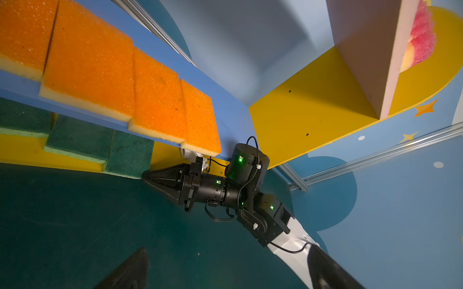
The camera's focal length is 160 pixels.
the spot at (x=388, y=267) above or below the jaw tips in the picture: below
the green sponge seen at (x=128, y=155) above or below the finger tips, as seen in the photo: above
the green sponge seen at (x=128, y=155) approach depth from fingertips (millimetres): 202
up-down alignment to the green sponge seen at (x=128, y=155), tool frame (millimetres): down by 33
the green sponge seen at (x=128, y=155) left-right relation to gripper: left
